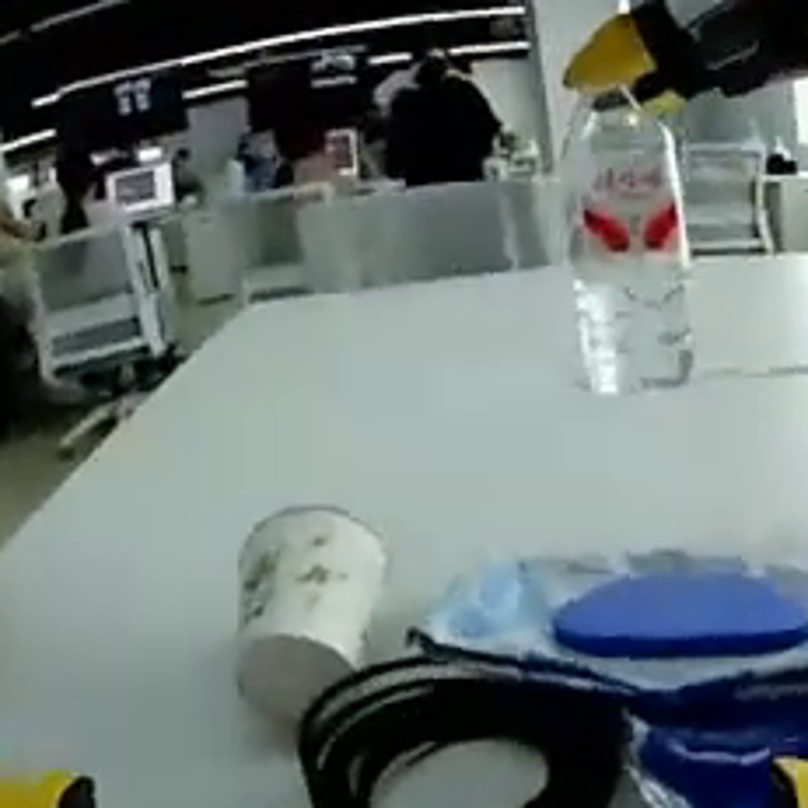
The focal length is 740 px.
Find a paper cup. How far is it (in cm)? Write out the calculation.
Pixel: (306, 606)
Opposite edges: (240, 618), (373, 624)
Span in the image = sqrt((373 - 240)**2 + (624 - 618)**2) = 133 px
Actual span ~ 5.5 cm
Distance from the camera = focal length * actual span / span in the image = 740 * 5.5 / 133 = 30.6 cm
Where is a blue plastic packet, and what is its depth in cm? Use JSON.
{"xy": [739, 673], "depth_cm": 23.0}
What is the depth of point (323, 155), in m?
3.013
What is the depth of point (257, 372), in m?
0.818
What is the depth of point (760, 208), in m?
3.111
